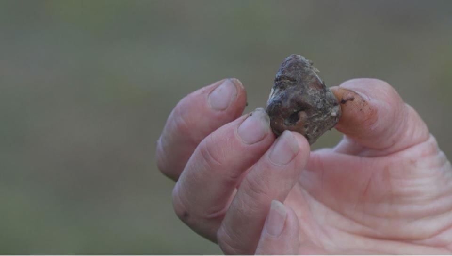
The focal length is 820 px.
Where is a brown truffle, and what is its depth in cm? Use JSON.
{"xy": [301, 100], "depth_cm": 28.6}
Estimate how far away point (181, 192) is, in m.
0.317
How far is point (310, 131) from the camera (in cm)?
28.9
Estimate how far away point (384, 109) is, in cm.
30.4
